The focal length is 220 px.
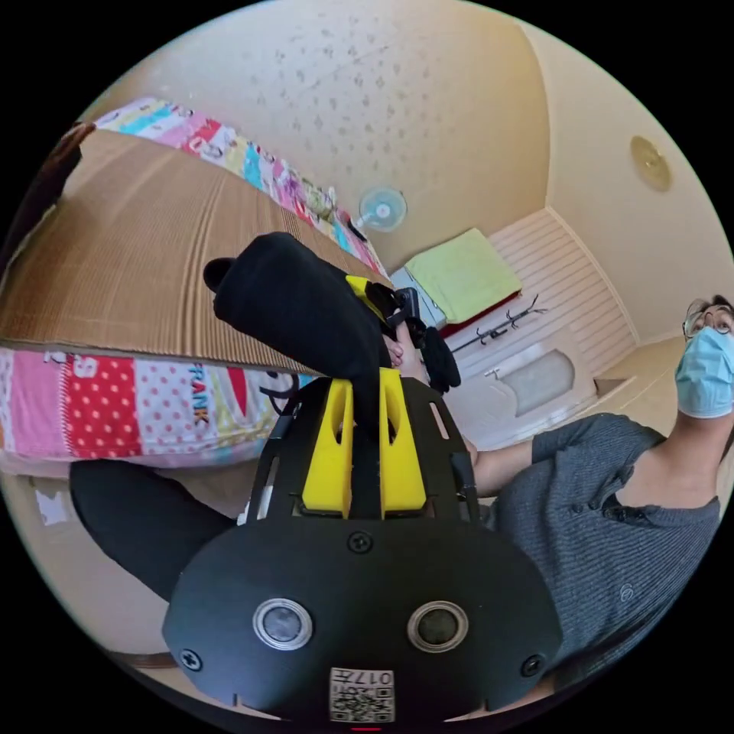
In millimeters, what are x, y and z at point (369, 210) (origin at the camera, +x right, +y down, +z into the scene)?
(8, -1347, 1465)

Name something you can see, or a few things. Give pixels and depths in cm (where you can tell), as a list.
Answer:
- black pants (294, 306)
- fan (381, 207): 142.3 cm
- colourful quilt (115, 404)
- woven mat (115, 245)
- green cloth (459, 274): 225.0 cm

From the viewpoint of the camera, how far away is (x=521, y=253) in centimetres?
212.0

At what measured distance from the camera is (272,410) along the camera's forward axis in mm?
365

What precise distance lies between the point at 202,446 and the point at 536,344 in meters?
2.938

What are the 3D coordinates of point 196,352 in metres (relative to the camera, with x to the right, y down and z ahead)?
(-0.284, -0.037, 0.285)

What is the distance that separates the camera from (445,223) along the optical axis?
205.7 cm

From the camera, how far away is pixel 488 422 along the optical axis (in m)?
2.449

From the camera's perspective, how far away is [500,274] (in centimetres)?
209.0

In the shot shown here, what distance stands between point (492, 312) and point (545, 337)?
727mm

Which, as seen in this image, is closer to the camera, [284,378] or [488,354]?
[284,378]

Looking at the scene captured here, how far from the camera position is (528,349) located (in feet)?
7.023

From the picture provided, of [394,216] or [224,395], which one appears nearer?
[224,395]

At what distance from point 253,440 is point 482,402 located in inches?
106.53

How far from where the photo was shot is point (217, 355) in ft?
1.041

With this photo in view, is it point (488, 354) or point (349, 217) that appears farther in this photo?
point (488, 354)

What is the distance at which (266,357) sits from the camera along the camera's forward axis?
0.408 meters

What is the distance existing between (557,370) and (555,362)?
0.105 meters
